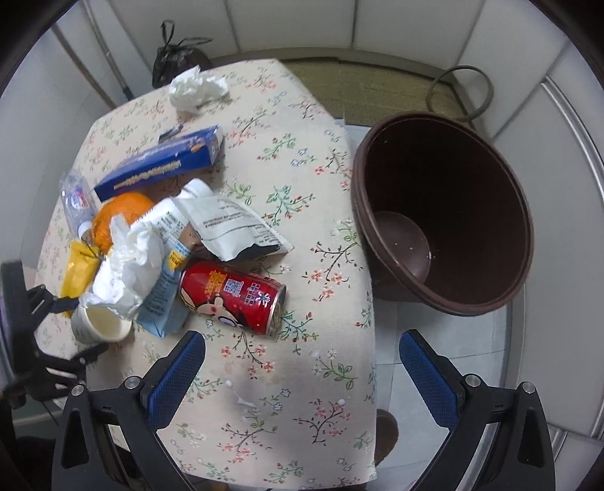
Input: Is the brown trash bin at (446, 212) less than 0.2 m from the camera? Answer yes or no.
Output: No
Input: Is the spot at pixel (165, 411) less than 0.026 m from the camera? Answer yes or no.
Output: No
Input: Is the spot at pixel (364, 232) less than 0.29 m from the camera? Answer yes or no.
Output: Yes
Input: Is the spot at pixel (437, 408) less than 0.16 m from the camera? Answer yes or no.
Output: Yes
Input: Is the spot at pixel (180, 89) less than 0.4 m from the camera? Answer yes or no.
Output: Yes
